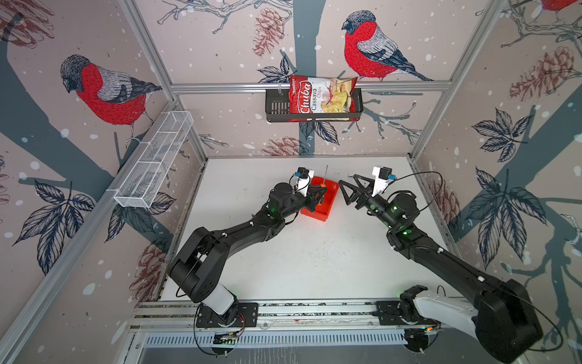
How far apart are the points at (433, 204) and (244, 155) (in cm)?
102.5
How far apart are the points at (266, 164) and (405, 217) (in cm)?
85.1
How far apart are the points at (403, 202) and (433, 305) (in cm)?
27.8
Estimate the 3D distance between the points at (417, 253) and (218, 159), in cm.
107.7
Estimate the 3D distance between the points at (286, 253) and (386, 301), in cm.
39.4
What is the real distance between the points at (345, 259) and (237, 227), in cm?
50.7
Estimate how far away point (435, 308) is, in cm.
56.9
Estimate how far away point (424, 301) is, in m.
0.609
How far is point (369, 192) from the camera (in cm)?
65.6
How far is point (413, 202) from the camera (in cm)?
58.5
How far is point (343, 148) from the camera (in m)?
1.250
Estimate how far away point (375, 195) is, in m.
0.672
